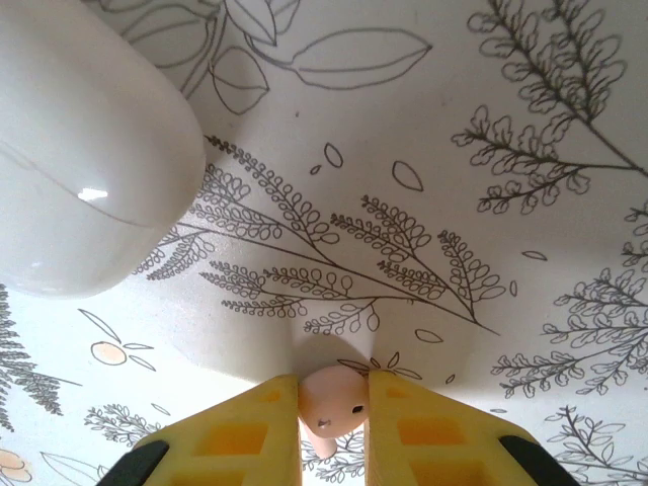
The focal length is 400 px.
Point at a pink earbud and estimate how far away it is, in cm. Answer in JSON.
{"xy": [334, 394], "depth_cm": 8.7}
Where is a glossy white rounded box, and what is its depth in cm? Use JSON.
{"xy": [102, 149], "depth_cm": 4.9}
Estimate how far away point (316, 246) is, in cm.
7.6
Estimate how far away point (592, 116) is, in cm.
6.1
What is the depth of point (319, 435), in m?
0.091
